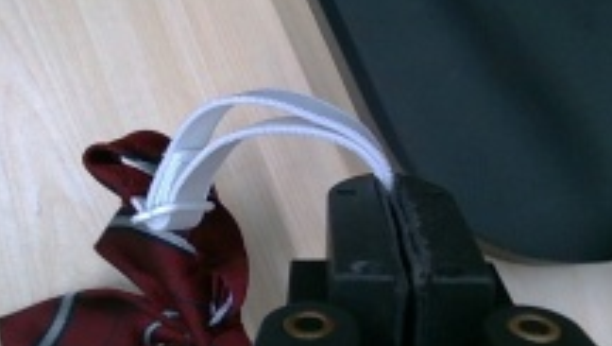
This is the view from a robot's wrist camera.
(1) In terms of depth, which comes first from the camera: the spot at [412, 239] or the spot at [236, 35]?
Solution: spot at [412, 239]
(2) Find the depth of the spot at [358, 83]. [centimetres] Round it.
Solution: 23
(3) Give the 3D distance separating the spot at [412, 239] and the spot at [483, 4]. [centimetres] Round it.
Solution: 20
(4) I'd like the distance from the camera to the spot at [531, 199]. [centimetres] Round it.
Solution: 24
(5) Estimate the distance from the camera to the spot at [199, 58]. [centimetres] Round it.
Solution: 26
(6) Give the depth of the spot at [531, 143] relative to the camera. [centimetres] Round it.
Solution: 25
(7) Give me the range from the camera to the spot at [483, 4]. [centimetres] Round it.
Solution: 26
